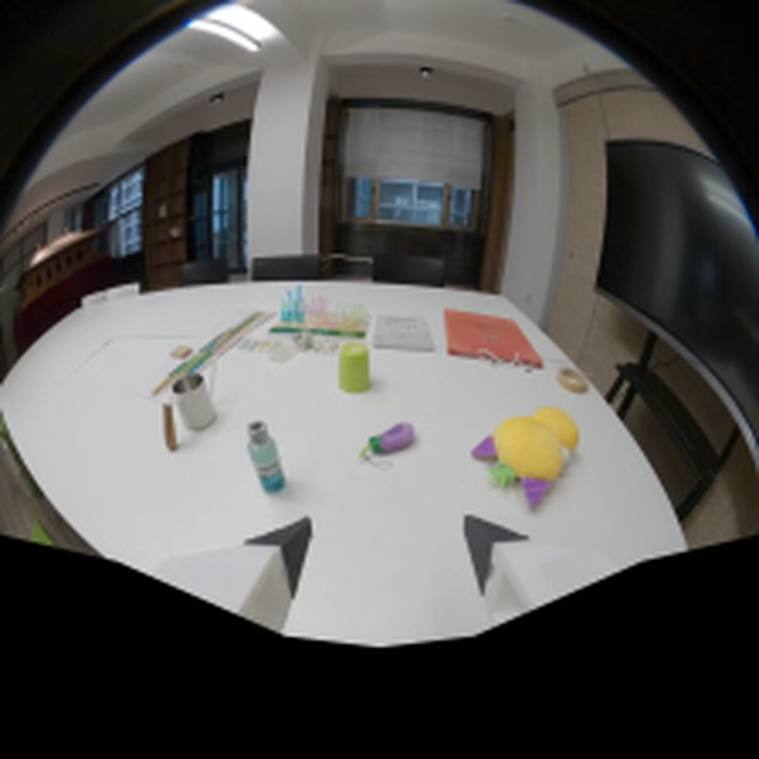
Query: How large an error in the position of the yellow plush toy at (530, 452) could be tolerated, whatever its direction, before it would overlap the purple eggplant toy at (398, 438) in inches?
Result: Approximately 4 inches
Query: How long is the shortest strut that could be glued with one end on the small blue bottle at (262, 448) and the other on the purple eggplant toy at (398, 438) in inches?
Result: Approximately 5 inches
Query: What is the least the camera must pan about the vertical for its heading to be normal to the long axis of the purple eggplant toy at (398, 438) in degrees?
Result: Approximately 26°
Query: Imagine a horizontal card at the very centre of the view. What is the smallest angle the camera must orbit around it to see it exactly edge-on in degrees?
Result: Approximately 32°
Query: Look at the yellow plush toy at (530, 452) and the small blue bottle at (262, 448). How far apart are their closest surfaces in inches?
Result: Approximately 12 inches
